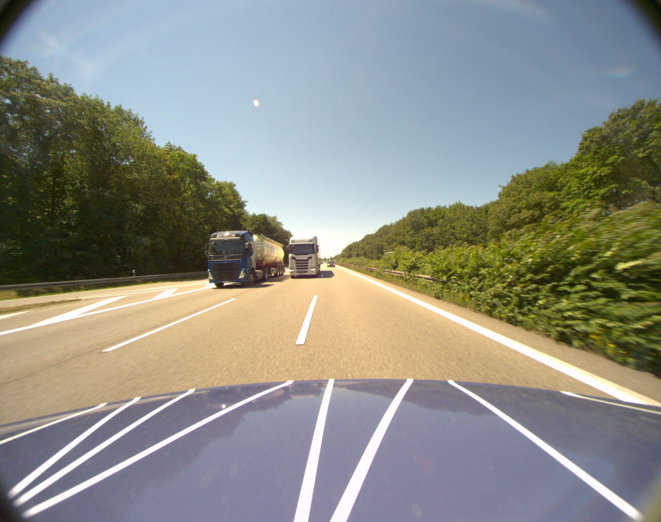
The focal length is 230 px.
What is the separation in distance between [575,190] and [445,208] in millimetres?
50826

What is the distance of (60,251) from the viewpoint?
84.1 feet

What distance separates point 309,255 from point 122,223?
25049 millimetres

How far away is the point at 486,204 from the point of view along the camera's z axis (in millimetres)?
71164

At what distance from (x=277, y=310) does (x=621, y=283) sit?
767cm

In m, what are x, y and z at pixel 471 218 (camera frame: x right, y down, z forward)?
(36.24, -11.54, 60.03)

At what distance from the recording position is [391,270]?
16712 millimetres

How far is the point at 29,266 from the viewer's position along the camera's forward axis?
1954cm

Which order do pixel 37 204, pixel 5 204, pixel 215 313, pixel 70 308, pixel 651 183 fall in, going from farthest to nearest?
pixel 651 183 → pixel 37 204 → pixel 5 204 → pixel 70 308 → pixel 215 313

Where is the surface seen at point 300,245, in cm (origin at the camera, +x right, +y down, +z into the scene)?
(-279, -165, 2092)

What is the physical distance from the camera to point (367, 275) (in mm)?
23111

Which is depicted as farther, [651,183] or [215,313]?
[651,183]

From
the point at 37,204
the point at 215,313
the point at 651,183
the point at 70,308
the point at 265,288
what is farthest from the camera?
the point at 651,183

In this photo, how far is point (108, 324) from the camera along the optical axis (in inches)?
270

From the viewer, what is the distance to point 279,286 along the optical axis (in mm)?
15857

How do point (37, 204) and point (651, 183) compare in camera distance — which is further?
point (651, 183)

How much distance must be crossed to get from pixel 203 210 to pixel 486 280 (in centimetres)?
3473

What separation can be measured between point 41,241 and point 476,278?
115 ft

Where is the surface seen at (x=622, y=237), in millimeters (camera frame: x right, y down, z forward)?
(4827, -431, 3852)

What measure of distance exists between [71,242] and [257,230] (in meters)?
47.6

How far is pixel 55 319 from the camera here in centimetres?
769

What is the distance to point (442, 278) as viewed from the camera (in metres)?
8.75

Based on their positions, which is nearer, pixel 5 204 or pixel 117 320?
pixel 117 320
